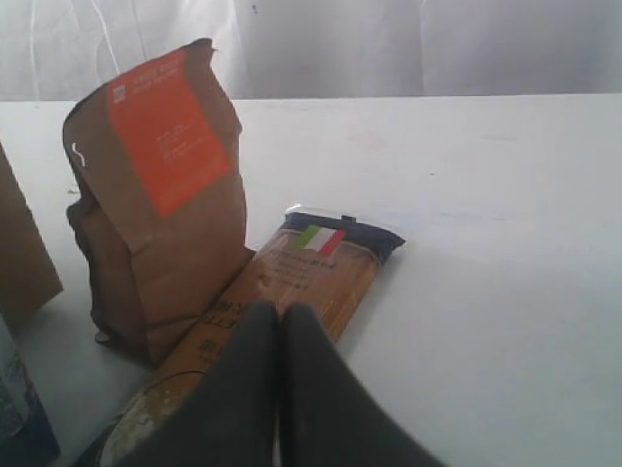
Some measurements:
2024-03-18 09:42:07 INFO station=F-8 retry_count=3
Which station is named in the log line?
The station in the log line is F-8.
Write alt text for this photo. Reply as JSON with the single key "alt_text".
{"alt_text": "A brown bag with an orange-red label standing beside a flat-lying food-style package on a white table, with dark gripper fingers in front"}
How far is pixel (553, 285) from where the picture was taken (inches)? No need to be exact.
16
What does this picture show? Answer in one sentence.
It shows a gripper's view of a white table with an upright brown bag and a package lying down beside it.
Camera-to-point located at (317, 255) range (inches)? No need to be exact.
16
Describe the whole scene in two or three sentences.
A brown bag with an orange-red label stands on a white surface, next to a brown and dark package lying flat with a small green, white and red flag on it. Parts of other items show at the left edge, and dark gripper fingers reach in from the bottom. The rest of the surface is mostly empty.
